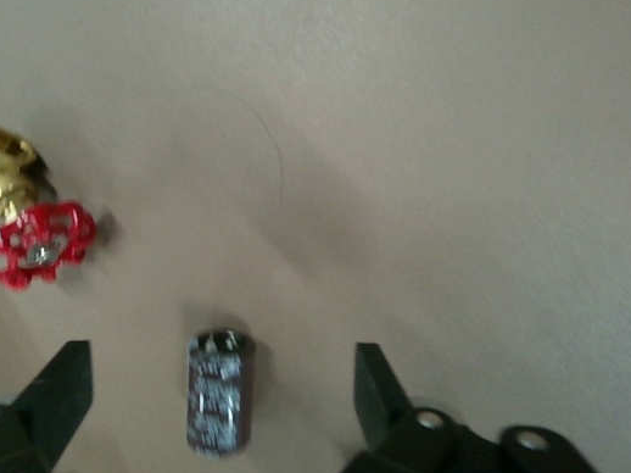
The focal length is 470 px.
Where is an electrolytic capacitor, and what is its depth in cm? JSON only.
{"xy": [219, 354], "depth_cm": 20.1}
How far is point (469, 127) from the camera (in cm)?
18.3
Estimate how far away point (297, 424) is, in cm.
21.8
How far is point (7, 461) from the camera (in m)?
0.085
